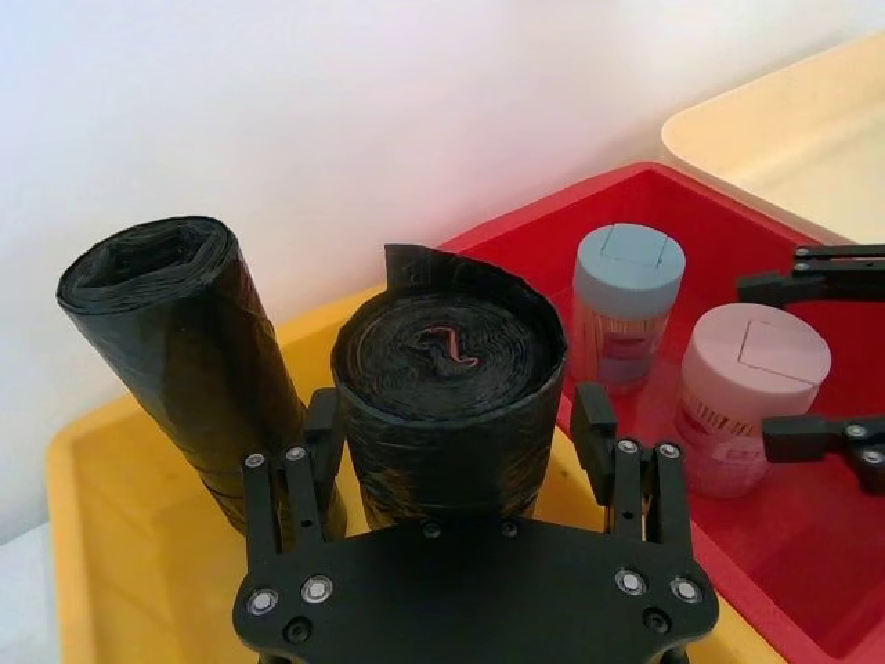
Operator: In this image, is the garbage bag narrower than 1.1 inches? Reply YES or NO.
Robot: NO.
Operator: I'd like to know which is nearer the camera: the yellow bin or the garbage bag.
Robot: The garbage bag.
